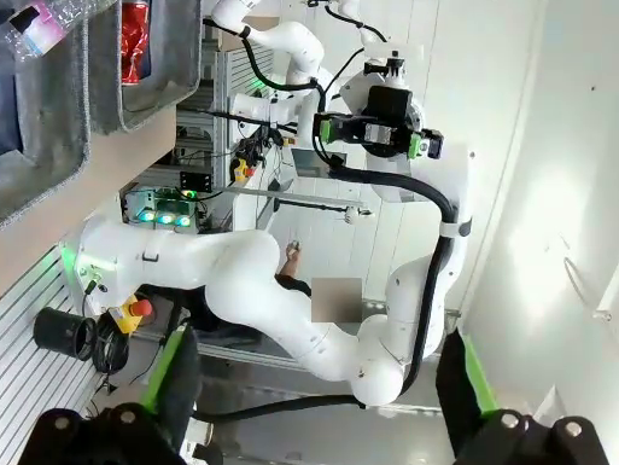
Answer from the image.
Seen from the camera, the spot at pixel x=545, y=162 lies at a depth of 269 centimeters.
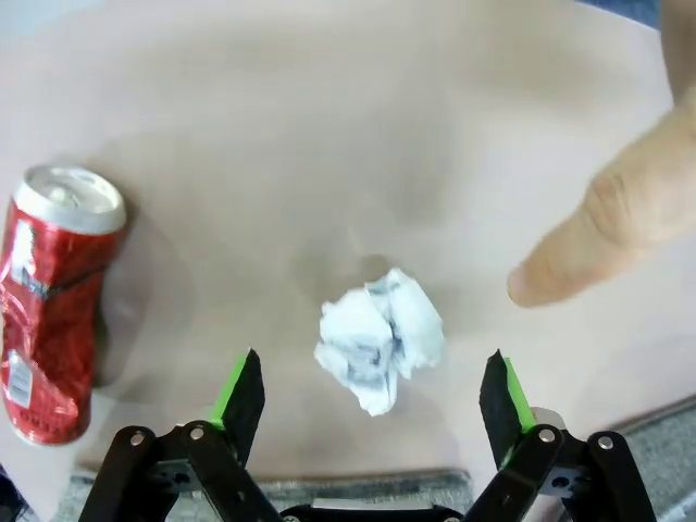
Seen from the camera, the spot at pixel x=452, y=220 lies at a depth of 16 centimeters.
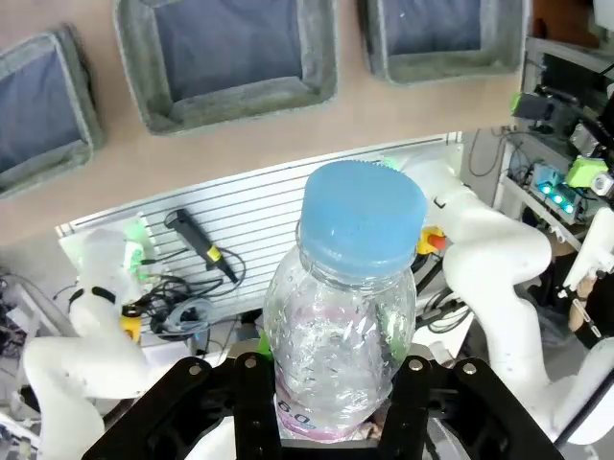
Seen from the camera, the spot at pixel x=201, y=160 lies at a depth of 56 centimeters.
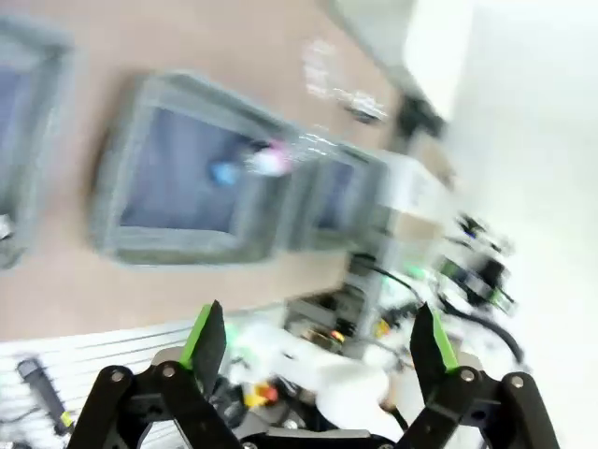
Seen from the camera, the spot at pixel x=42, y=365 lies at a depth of 44 centimeters.
